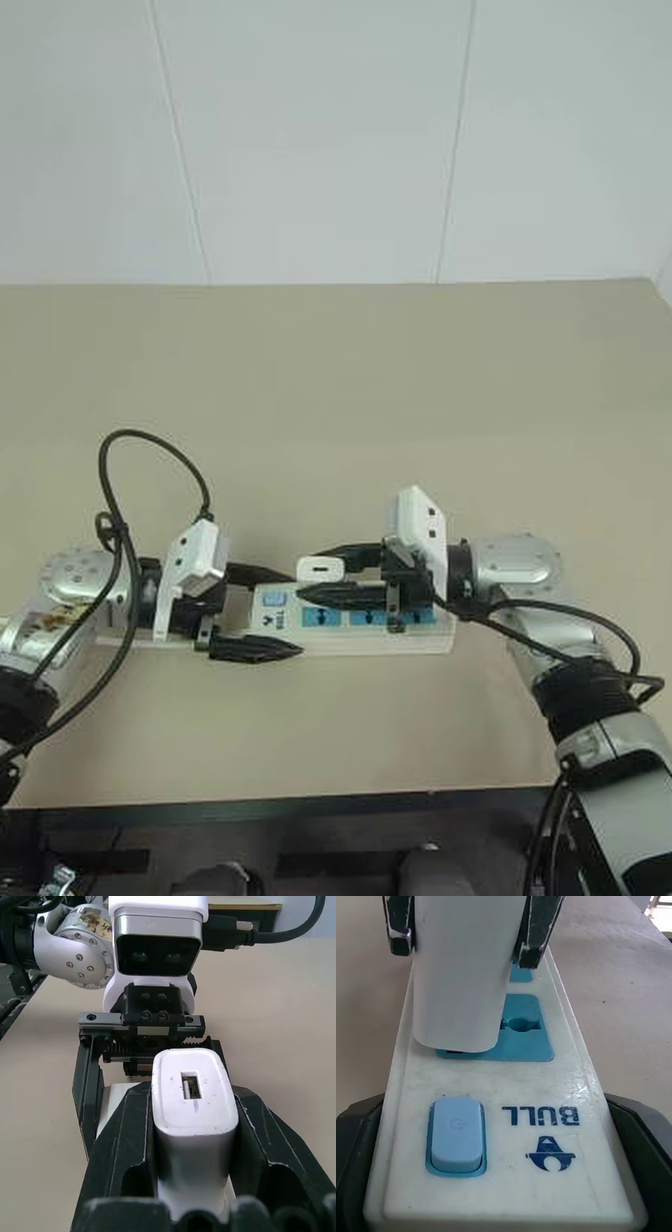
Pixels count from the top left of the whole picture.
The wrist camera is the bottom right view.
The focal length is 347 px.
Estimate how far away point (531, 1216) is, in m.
0.07
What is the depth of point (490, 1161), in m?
0.07
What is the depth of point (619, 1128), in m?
0.08
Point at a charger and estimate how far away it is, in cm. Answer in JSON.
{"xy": [461, 970], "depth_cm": 7.6}
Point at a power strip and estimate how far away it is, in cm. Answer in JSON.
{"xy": [560, 1066], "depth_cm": 9.5}
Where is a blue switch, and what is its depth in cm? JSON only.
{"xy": [457, 1136], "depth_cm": 7.5}
